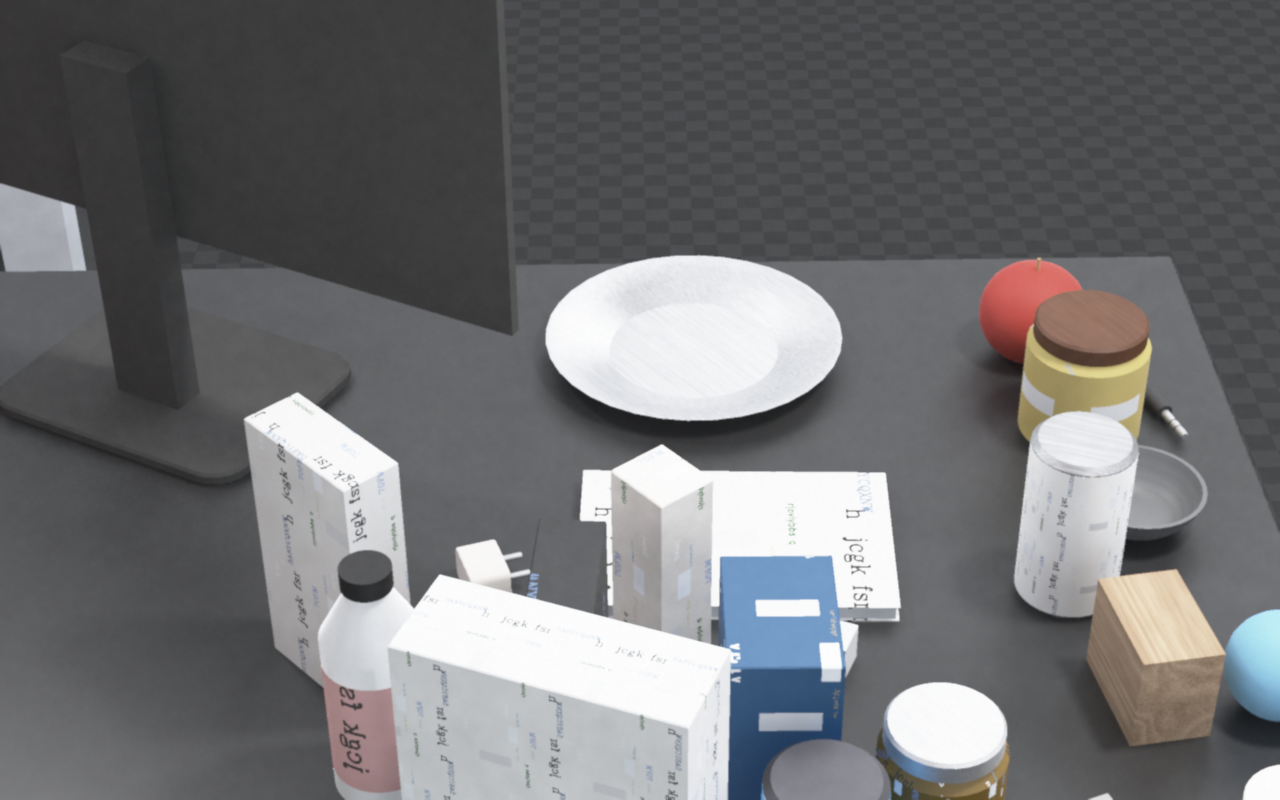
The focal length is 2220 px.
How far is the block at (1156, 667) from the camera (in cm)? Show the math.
Actual size ≈ 10.2 cm
Edge pixels: (1145, 573), (1166, 741)
Size in the image = √((1166 − 1145)² + (741 − 573)²) = 169 px
Depth = focal length × actual size / size in the image = 2220 × 10.2 / 169 = 134.0 cm
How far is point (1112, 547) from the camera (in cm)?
139.1
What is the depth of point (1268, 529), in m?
1.494
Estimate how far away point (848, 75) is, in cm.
402.3
